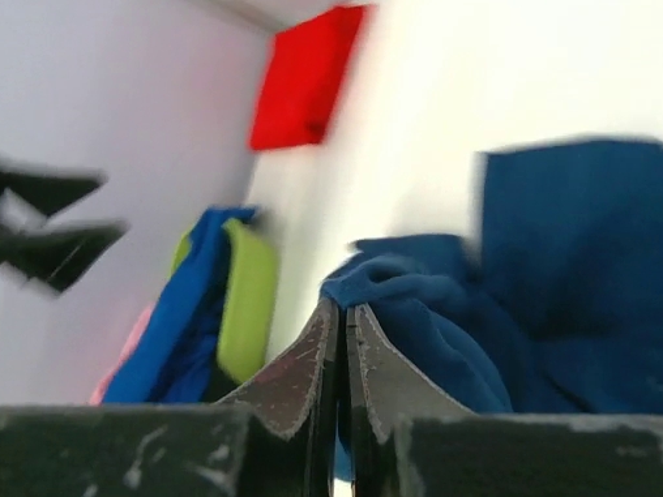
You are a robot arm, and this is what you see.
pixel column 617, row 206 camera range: 34 cm.
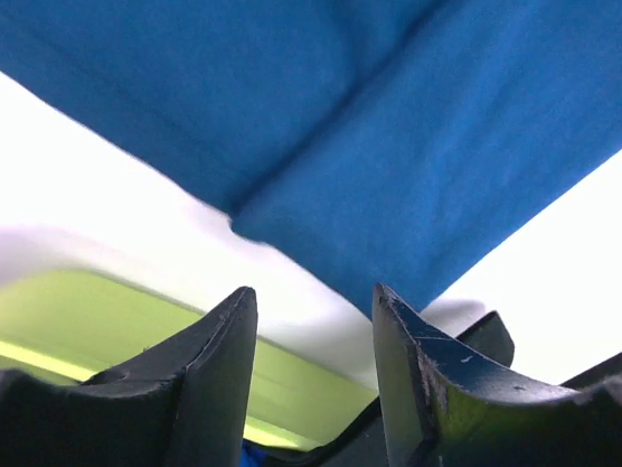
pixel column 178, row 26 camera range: 17 cm.
